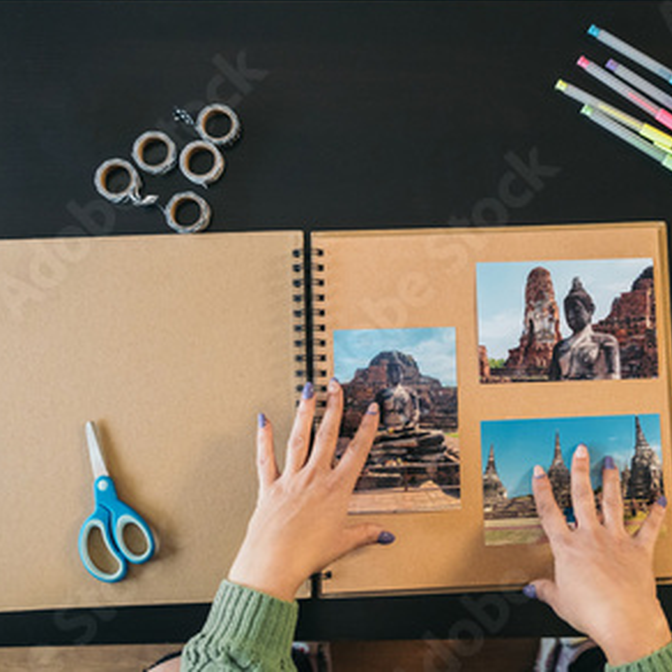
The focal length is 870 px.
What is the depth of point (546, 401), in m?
0.705
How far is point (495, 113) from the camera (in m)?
0.729
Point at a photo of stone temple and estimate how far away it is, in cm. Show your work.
Pixel: (403, 436)
Edges: (373, 332), (417, 509)
Size in pixels = sqrt((417 - 373)^2 + (509 - 332)^2) = 182 px
Real size: about 14.7 cm
Depth = focal length * real size / size in pixels = 870 * 14.7 / 182 = 70.3 cm
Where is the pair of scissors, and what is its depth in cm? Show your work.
Pixel: (111, 525)
Edges: (90, 422), (120, 578)
Size in pixels = sqrt((120 - 90)^2 + (578 - 422)^2) = 159 px
Real size: about 12.5 cm
Depth = focal length * real size / size in pixels = 870 * 12.5 / 159 = 68.4 cm
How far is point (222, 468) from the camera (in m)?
0.691
